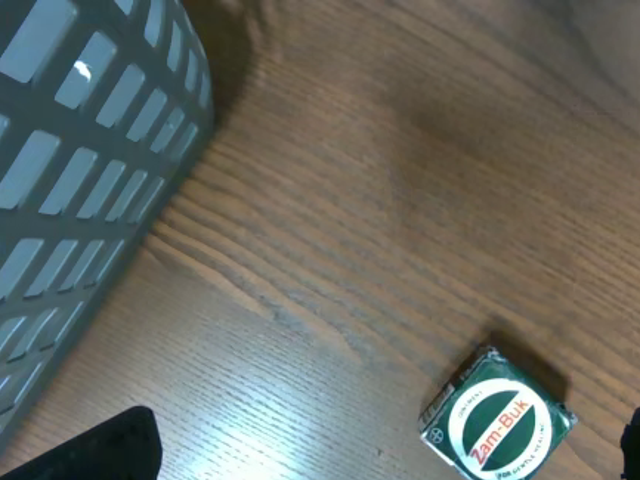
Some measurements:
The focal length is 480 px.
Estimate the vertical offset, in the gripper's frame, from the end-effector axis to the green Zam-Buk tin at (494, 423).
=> 0.119 m down
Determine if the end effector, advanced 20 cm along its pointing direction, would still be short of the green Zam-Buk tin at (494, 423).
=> no
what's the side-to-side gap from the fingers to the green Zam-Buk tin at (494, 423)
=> 0.058 m to the right
